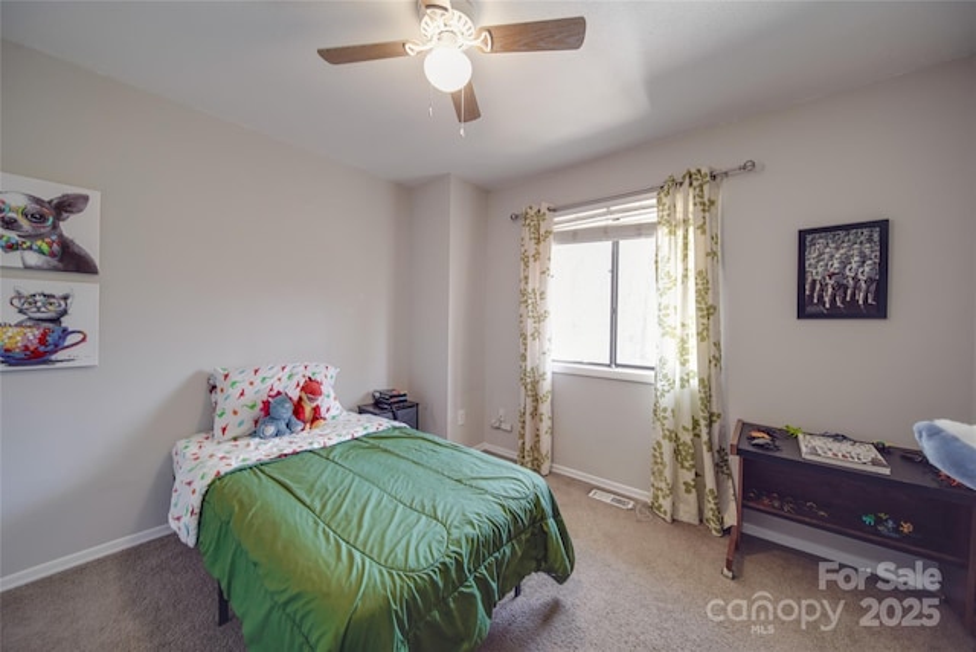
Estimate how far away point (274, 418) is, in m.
2.129
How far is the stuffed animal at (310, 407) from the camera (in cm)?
229.3
